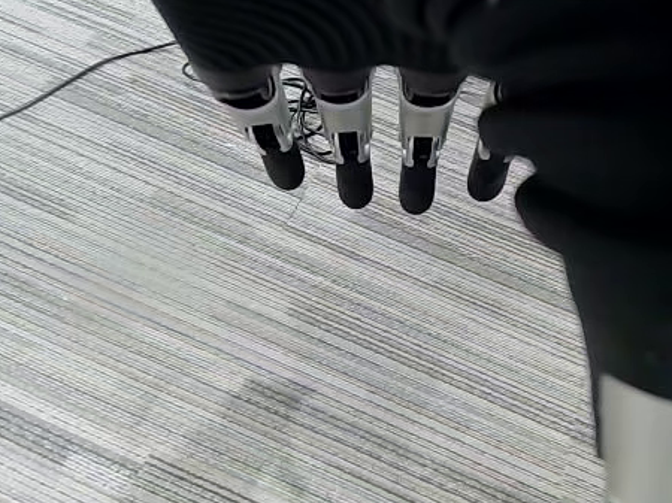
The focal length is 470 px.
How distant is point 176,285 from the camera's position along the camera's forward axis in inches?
24.26

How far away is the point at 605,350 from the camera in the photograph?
7.1 cm

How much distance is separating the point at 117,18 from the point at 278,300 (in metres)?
0.534

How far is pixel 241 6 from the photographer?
0.240ft

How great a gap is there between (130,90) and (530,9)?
2.562ft

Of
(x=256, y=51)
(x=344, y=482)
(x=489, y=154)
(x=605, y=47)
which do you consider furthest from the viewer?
(x=344, y=482)

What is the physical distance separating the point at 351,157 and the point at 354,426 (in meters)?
0.435

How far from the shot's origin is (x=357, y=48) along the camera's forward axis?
2.98 inches

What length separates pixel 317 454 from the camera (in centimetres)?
53.3

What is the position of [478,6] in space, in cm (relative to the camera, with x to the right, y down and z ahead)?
(1.7, -2.9, 5.4)

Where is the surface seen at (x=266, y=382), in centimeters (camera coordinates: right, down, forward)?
(-8.0, 15.6, 56.3)

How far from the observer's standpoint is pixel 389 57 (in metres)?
0.077

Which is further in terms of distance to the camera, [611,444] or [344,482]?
[344,482]

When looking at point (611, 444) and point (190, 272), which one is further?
point (190, 272)

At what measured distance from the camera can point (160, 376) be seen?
1.881ft

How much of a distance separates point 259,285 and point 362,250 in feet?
0.457

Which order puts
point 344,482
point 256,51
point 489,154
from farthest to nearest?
point 344,482 > point 489,154 > point 256,51

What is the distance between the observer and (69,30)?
2.565 ft

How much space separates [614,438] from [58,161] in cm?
76.1

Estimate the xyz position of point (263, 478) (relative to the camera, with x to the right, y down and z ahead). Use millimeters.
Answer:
(-78, 251, 528)

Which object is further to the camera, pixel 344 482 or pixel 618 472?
pixel 344 482

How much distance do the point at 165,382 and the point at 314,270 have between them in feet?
0.704

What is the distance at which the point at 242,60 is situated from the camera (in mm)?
87
